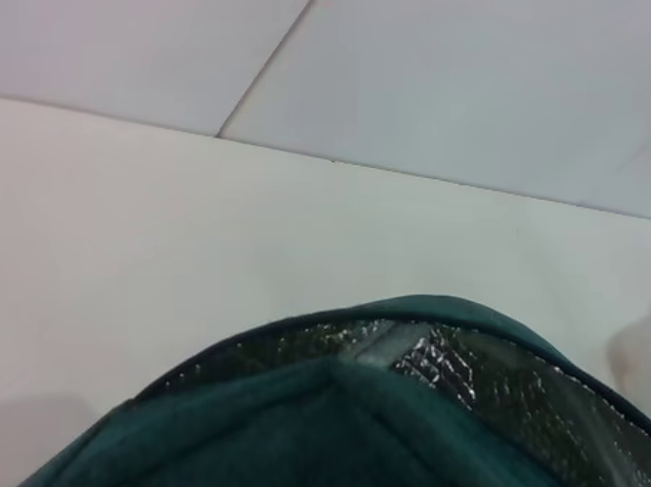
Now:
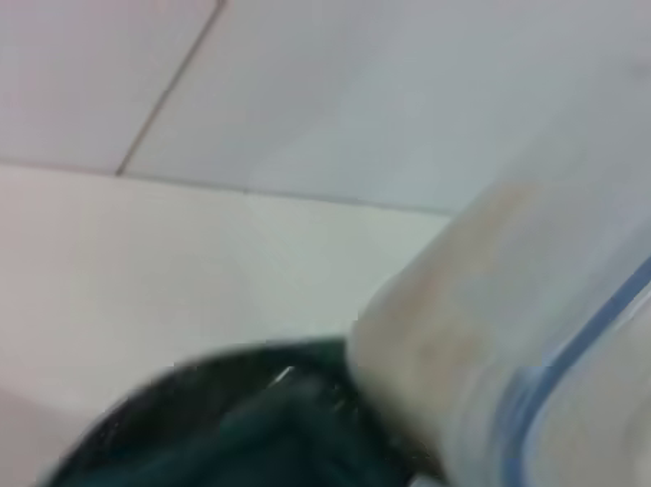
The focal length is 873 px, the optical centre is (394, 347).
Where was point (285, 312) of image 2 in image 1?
[353, 273]
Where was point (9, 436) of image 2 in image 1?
[99, 365]
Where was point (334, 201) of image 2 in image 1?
[405, 171]
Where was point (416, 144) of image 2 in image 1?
[489, 118]
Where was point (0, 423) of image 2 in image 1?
[92, 353]
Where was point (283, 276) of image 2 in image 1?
[354, 239]
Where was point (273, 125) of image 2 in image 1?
[354, 92]
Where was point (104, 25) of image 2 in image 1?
out of view
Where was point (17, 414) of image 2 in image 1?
[107, 346]
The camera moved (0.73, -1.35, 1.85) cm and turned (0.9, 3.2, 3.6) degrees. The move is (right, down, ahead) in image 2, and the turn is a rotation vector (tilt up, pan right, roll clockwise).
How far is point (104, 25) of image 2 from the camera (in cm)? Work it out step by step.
In image 1: out of view, so can't triangulate
Depth ≈ 40.9 cm
